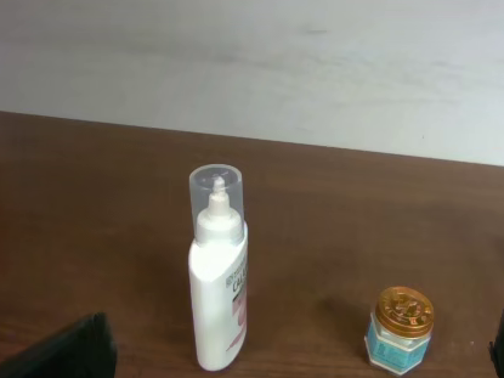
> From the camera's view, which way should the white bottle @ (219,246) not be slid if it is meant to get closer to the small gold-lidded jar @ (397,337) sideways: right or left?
Left.
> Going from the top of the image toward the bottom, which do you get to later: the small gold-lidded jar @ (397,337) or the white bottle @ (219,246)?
The small gold-lidded jar.
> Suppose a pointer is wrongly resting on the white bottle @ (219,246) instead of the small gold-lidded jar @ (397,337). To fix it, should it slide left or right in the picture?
Right.
